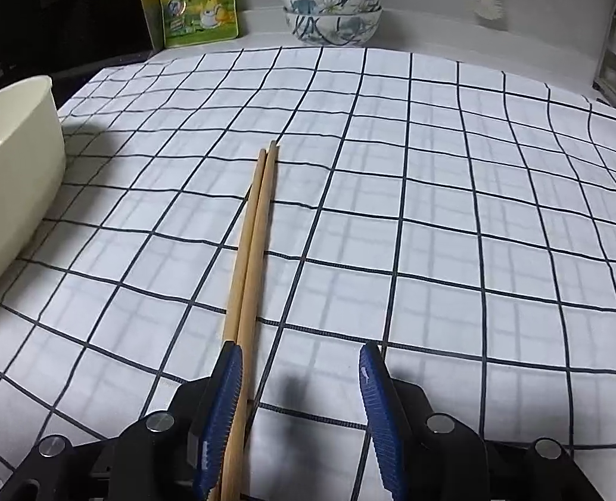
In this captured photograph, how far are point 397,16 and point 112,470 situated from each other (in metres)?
0.54

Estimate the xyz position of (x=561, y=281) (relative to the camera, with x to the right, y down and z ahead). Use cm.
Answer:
(14.2, 1.5, 16.9)

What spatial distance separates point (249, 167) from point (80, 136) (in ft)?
0.70

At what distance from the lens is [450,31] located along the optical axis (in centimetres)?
41.1

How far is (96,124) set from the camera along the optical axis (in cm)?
32.0

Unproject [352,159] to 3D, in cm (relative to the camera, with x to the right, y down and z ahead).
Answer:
(3.0, -6.2, 24.4)

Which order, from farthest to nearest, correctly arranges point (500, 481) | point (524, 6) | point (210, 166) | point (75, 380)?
point (524, 6) > point (210, 166) > point (75, 380) > point (500, 481)

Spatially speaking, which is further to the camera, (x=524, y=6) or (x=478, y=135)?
(x=524, y=6)

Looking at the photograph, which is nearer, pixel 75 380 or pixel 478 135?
pixel 75 380

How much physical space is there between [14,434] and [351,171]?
0.25 m

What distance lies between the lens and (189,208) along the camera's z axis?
22.0 centimetres

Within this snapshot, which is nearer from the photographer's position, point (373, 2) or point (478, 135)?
point (478, 135)

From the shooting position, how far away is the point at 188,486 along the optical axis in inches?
2.40

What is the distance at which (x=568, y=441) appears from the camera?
0.11 metres

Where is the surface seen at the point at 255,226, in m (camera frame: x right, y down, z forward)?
(-0.029, -0.013, 0.198)

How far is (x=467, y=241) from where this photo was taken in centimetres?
19.1

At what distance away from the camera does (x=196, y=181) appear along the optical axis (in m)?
0.24

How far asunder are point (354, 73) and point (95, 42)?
0.46 m

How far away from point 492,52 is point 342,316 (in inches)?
18.19

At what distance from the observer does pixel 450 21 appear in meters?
0.40

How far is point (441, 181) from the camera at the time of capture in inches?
8.90

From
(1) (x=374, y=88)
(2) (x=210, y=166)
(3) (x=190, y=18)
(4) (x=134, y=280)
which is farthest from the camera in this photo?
(3) (x=190, y=18)
